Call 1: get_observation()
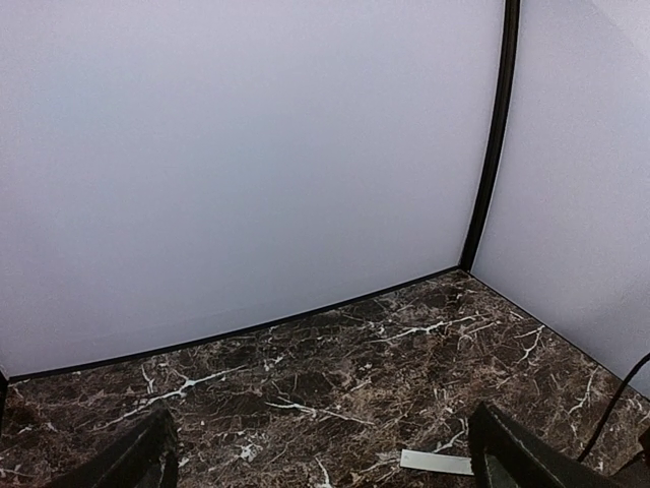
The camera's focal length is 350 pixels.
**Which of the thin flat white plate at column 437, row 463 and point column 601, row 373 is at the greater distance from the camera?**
Point column 601, row 373.

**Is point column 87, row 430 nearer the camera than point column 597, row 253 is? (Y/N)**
Y.

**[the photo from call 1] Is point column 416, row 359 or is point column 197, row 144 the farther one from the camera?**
Point column 416, row 359.

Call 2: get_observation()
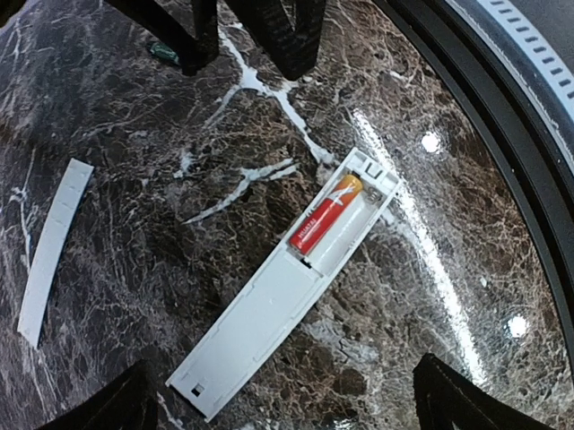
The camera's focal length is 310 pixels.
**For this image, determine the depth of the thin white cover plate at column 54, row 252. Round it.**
About 18 centimetres.

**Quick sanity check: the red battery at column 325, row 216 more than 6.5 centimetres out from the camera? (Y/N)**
Y.

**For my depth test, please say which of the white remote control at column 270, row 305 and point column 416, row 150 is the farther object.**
Point column 416, row 150.

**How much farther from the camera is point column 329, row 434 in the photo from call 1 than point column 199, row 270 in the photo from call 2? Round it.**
29 centimetres.

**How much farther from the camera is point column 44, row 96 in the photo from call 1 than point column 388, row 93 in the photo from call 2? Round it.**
18 centimetres.

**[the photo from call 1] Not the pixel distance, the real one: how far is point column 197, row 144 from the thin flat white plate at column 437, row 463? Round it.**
About 58 centimetres.

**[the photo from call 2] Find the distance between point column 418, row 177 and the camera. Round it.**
About 15 centimetres.

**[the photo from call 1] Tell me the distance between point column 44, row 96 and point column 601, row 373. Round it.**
About 111 centimetres.

